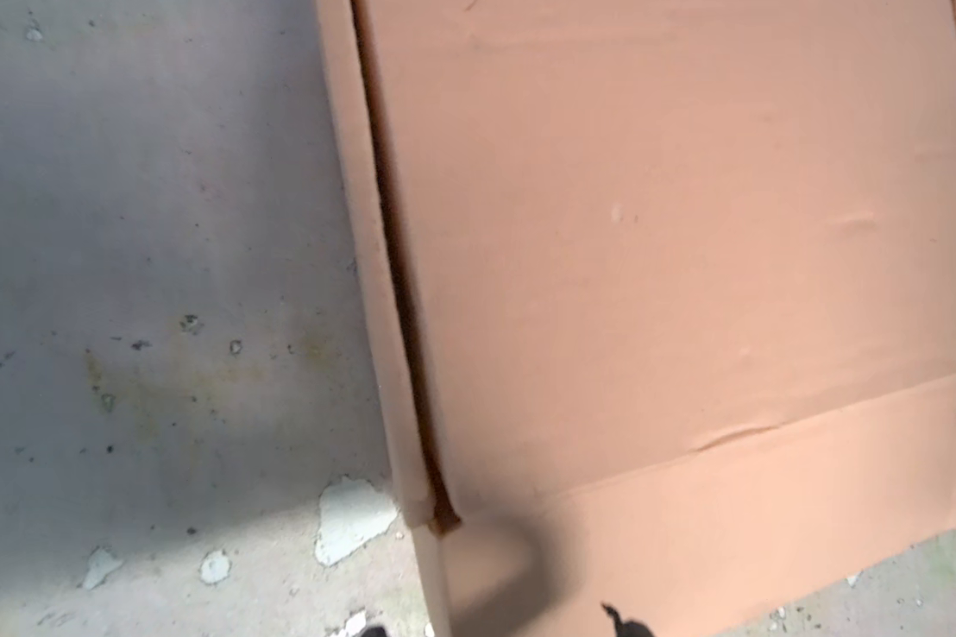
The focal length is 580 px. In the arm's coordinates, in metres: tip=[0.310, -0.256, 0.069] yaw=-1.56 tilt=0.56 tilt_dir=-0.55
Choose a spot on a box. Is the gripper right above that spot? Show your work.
Box: at (704, 381)
Spot straight below the gripper: (489, 607)
Offset right in the picture ≈ 0.045 m
Offset up in the picture ≈ 0.037 m
Picture right, in the arm's axes = (cos(yaw), sin(yaw)) = (cos(-1.56), sin(-1.56)) = (0.011, -1.000)
Picture up, in the arm's axes = (-sin(yaw), cos(yaw)) = (1.000, 0.011)
Move = offset right × picture right + offset up × picture up = 0.045 × (0.011, -1.000) + 0.037 × (1.000, 0.011) = (0.037, -0.045) m
Target = tip + move = (0.310, -0.256) + (0.037, -0.045) = (0.347, -0.301) m
Length of the move = √(0.037² + (-0.045)²) = 0.058 m
Lined up (within 0.02 m)? 0.058 ≥ 0.02, so no
